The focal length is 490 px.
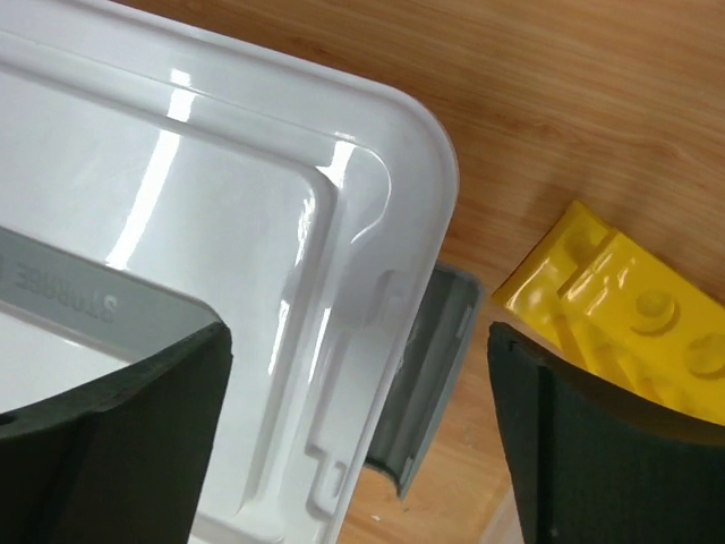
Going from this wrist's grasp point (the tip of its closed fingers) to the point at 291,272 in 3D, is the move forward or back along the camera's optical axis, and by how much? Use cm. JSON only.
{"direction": "forward", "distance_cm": 2.1}

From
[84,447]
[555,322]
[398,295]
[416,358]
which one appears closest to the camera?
[84,447]

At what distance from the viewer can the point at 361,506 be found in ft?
1.233

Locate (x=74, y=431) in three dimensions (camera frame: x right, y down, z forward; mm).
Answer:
(-43, 24, 74)

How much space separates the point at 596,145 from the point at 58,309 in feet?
0.924

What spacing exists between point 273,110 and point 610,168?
209 mm

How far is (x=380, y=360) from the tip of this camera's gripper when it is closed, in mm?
25

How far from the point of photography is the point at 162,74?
163 millimetres

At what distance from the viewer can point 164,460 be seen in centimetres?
10.4

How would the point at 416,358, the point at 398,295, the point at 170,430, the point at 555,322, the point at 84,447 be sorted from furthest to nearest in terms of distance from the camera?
the point at 555,322 → the point at 416,358 → the point at 398,295 → the point at 170,430 → the point at 84,447

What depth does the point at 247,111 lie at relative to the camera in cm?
16.0

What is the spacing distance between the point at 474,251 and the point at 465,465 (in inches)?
6.18

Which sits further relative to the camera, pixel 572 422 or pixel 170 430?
pixel 170 430

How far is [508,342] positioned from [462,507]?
0.281 m

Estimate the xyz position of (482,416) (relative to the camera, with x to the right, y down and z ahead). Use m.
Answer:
(0.083, 0.100, 0.334)

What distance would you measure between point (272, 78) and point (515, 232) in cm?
19.2

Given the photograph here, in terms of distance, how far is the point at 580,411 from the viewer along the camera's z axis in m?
0.080

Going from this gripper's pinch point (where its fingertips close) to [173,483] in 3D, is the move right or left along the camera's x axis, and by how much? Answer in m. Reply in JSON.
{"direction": "left", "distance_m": 0.041}

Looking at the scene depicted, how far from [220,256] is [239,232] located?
12 mm

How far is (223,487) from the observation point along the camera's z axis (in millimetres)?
202

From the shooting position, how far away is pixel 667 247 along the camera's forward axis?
28.0 cm

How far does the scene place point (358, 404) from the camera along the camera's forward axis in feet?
0.582

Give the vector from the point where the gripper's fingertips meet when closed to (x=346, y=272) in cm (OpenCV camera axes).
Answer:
(-0.4, -1.8, 1.6)

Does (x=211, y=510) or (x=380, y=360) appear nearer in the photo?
(x=380, y=360)

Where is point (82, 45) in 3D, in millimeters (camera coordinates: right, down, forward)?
(-95, -77, 167)

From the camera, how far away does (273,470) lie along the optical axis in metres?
0.195

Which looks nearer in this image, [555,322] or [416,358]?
[416,358]
